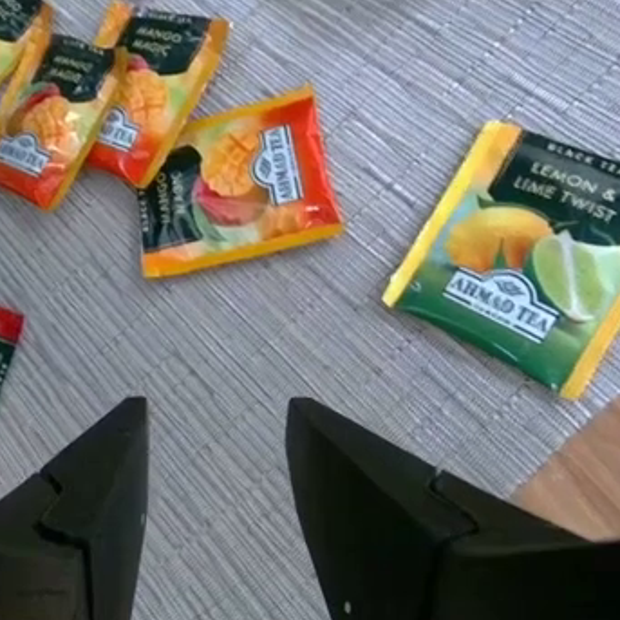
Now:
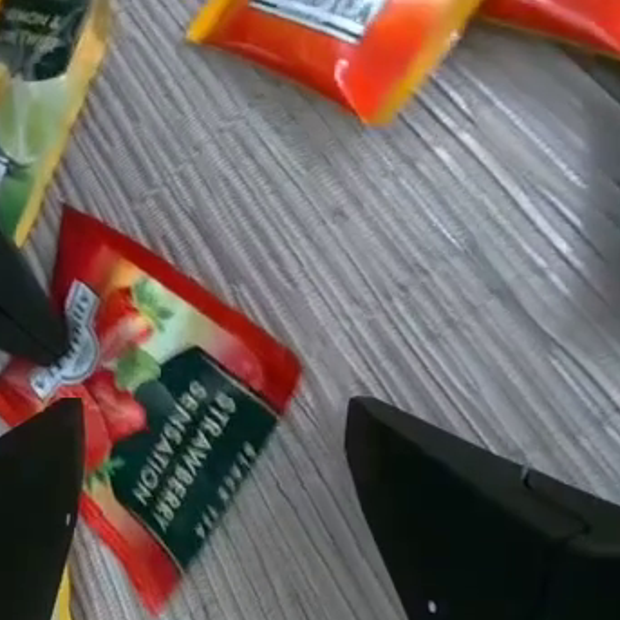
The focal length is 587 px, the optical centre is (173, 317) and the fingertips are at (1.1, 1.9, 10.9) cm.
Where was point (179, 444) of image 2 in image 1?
out of view
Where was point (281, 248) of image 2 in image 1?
[14, 270]
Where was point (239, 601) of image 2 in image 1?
[8, 442]
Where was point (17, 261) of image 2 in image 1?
out of view
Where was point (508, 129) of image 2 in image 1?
[103, 208]
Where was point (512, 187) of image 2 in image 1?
[104, 232]
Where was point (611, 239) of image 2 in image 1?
[138, 248]
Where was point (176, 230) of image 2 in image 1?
out of view
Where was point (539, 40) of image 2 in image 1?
[107, 174]
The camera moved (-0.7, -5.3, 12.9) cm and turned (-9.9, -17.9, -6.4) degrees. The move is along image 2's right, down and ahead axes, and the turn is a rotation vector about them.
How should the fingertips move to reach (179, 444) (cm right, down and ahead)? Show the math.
Match in image 1: out of view, so can't triangulate
Depth by eye: about 13.1 cm
Right of the camera = (x - centre x) * depth / focal length = (179 - 173) * 13.1 / 587 = 0.1 cm
Down from the camera = (y - centre y) * depth / focal length = (444 - 317) * 13.1 / 587 = 2.8 cm
From the fingertips = (right, down, depth) - fingertips = (0.1, 2.8, 13.1) - (1.1, 1.9, 10.9) = (-1.0, 0.9, 2.2) cm
Between the fingers? no
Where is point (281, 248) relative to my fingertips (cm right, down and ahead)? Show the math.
Match in image 1: (14, 270)
Lens distortion: small
With the camera's turn undone = (14, 270) rotated by (9.9, 17.9, 6.4) degrees = (211, 161)
Shift in y = 161 - 248 = -87 px
Pixels from centre = 161 - 317 = -156 px
Depth = (focal length * move down - pixels from centre * move ahead) / shift = (587 * (-5.3) - (-156) * 12.9) / (-87) = (-3111.1 - (-2012.4)) / (-87) = -1098.7 / (-87) = 12.6 cm
Right of the camera = (x - centre x) * depth / focal length = (281 - 173) * 12.6 / 587 = 2.3 cm
Down from the camera = (y - centre y) * depth / focal length = (248 - 317) * 12.6 / 587 = -1.5 cm
From the fingertips = (right, down, depth) - fingertips = (2.3, -1.5, 12.6) - (1.1, 1.9, 10.9) = (1.2, -3.4, 1.7) cm
Between the fingers? no
